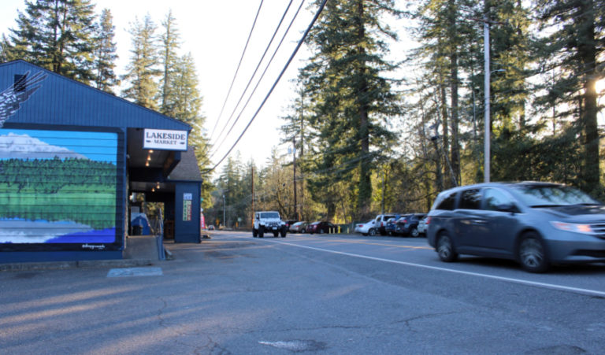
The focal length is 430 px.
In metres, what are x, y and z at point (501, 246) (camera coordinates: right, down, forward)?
(4.01, 1.40, 8.59)

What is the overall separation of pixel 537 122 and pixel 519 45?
561cm

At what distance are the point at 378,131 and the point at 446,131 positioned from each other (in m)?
5.98

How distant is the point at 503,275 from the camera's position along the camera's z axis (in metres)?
7.84

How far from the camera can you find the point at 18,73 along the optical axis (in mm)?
12352

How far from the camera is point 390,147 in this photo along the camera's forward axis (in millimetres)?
37906

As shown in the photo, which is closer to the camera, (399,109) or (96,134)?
(96,134)

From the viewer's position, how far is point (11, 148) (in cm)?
1197

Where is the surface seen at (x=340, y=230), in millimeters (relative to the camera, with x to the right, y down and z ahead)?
(4033, 5571, 44938)

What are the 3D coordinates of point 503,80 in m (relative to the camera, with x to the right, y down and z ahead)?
(11.27, -5.43, 23.84)

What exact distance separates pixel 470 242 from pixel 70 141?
11250 millimetres

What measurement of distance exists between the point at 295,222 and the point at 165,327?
1831 inches

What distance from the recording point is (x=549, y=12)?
72.2ft

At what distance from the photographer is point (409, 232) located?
2964cm

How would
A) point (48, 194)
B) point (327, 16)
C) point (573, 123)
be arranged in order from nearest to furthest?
point (48, 194)
point (573, 123)
point (327, 16)

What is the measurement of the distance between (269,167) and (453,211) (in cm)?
6815

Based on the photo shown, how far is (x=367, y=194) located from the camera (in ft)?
130

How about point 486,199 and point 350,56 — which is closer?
point 486,199

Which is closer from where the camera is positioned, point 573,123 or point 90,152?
point 90,152

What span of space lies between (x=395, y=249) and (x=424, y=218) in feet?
53.3

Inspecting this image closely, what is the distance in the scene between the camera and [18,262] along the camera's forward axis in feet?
38.0

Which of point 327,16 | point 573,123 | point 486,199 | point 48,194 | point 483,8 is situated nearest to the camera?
point 486,199

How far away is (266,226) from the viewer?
2978 centimetres
